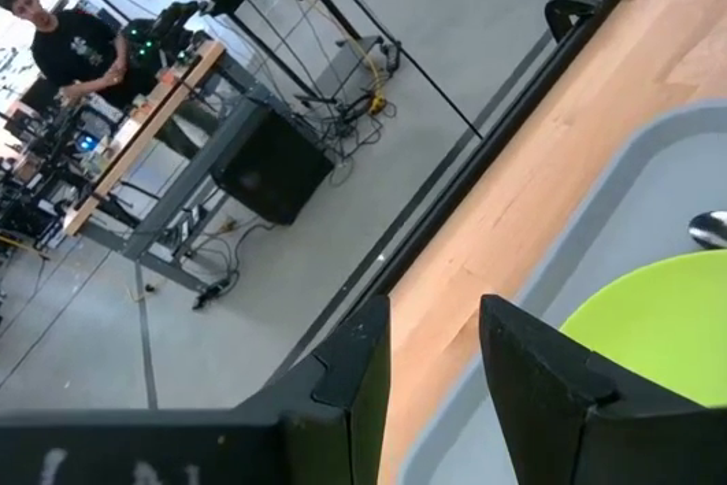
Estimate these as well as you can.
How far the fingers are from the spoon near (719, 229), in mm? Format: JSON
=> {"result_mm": 323}
